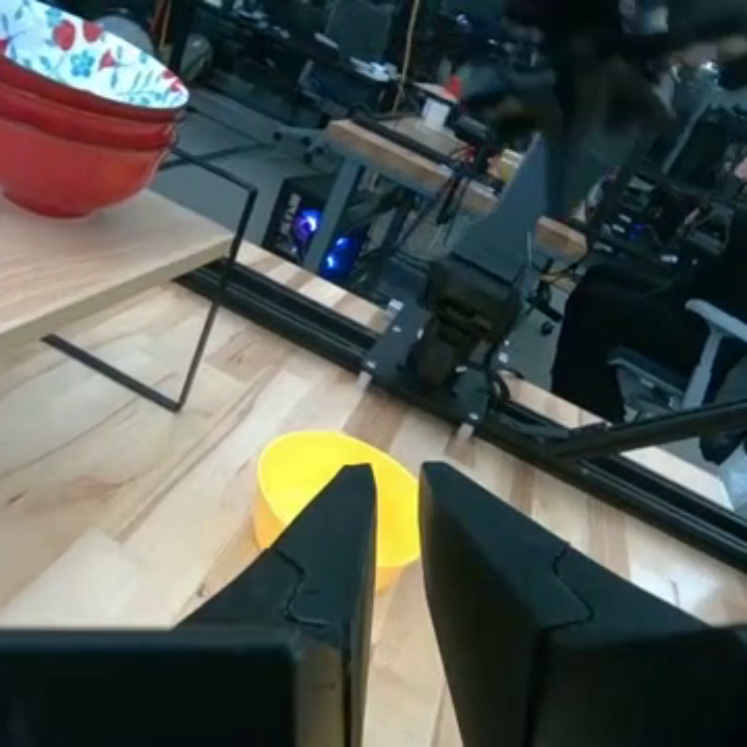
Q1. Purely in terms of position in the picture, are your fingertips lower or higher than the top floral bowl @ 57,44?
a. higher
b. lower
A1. b.

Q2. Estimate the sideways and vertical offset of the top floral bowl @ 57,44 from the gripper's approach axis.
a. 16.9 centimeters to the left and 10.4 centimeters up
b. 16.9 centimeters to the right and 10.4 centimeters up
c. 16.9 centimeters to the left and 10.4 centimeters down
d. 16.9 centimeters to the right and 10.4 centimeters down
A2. a.

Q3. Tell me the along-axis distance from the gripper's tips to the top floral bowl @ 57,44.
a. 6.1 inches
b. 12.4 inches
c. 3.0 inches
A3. b.

